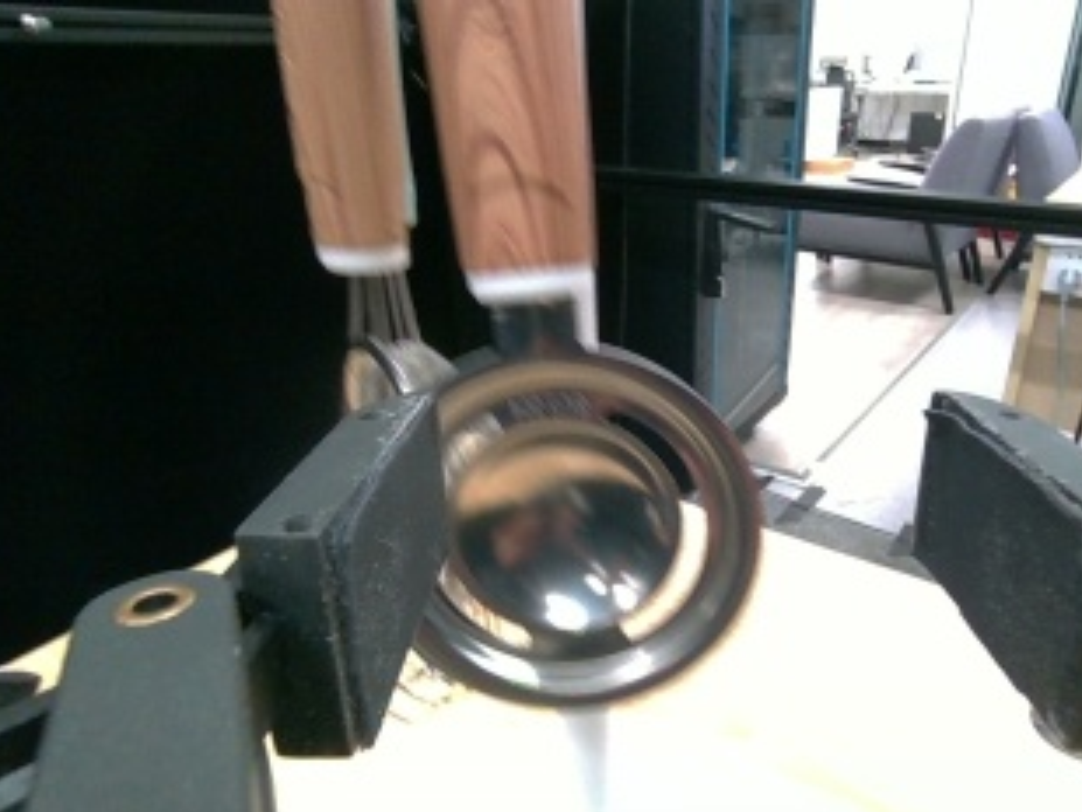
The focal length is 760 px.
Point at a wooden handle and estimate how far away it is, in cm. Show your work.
Position in the image: (358, 190)
Edge pixels: (296, 140), (404, 129)
Apparent size = √((404 − 296)² + (140 − 129)²) = 109 px
Real size ≈ 1.9 cm
Distance from the camera = focal length × real size ÷ apparent size = 760 × 1.9 ÷ 109 = 13.2 cm
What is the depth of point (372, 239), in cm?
14.2
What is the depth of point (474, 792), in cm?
36.5
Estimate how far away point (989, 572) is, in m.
0.087
